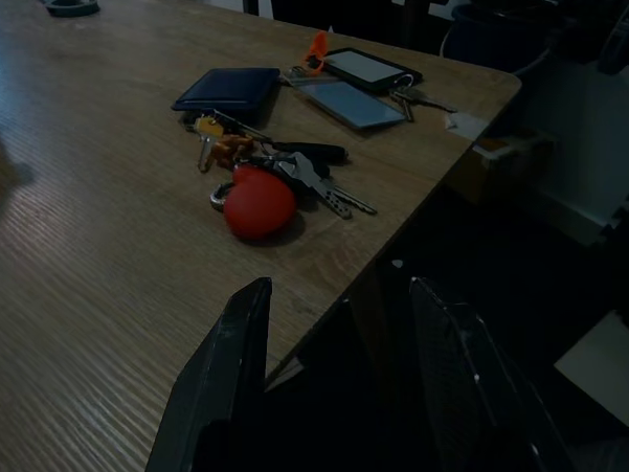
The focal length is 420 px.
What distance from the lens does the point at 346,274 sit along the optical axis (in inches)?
8.73

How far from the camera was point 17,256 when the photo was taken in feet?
0.738

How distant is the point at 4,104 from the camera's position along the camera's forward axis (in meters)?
0.370

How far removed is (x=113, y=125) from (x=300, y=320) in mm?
253

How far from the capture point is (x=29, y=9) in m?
0.611

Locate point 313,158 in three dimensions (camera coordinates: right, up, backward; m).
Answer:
(0.000, 0.055, -0.297)

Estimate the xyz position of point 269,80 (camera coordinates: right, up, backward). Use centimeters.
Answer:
(-4.2, 14.6, -39.0)

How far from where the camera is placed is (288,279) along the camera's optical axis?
8.60 inches

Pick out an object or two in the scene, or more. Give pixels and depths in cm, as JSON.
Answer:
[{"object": "keys", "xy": [293, 169], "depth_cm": 27.1}]

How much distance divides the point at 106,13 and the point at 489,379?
0.726m

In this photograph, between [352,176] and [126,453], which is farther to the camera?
[352,176]

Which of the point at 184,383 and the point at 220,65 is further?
the point at 220,65

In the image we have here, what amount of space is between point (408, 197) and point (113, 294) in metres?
0.186

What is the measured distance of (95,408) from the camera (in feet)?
0.541

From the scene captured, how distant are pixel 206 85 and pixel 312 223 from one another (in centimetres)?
19.9

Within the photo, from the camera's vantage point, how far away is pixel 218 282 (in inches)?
8.53

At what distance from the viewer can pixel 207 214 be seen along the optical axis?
25.8cm

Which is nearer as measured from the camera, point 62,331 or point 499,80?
point 62,331
